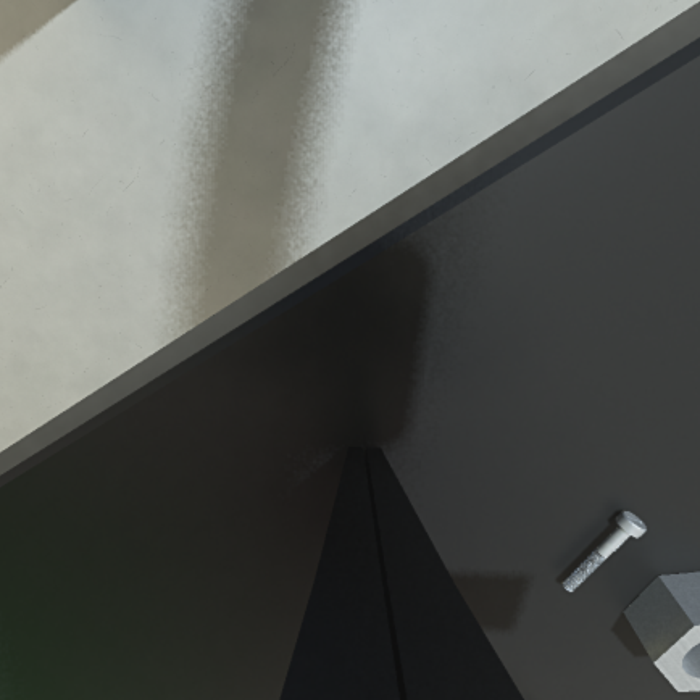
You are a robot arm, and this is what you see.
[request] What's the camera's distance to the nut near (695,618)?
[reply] Roughly 11.5 cm
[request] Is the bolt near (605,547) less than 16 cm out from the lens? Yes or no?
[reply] Yes
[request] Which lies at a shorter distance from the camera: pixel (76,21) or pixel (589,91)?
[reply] Pixel (589,91)
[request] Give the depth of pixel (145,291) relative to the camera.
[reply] Roughly 78.2 cm
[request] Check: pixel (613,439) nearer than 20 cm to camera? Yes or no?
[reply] Yes
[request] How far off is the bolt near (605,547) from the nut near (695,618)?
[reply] Roughly 2.5 cm
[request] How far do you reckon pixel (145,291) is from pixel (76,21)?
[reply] Roughly 38.2 cm
